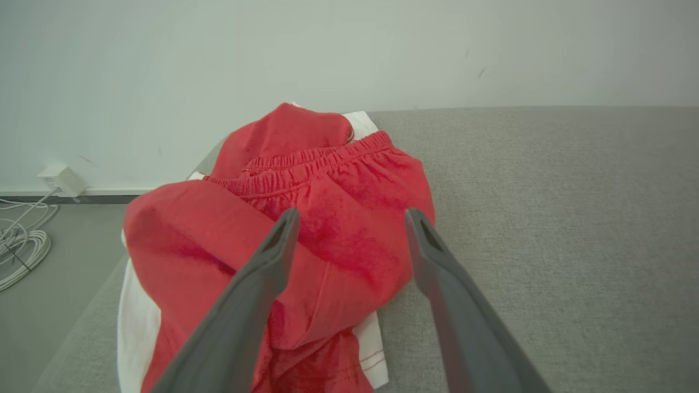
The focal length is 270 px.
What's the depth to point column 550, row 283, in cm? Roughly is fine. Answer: Around 18 centimeters.
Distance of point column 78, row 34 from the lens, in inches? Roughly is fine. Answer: Around 17 inches.
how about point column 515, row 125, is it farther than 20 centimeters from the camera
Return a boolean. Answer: True
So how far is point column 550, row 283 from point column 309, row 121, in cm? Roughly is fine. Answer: Around 21 centimeters.
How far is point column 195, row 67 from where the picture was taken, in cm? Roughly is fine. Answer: Around 48 centimeters.
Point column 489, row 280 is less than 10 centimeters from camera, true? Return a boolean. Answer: False
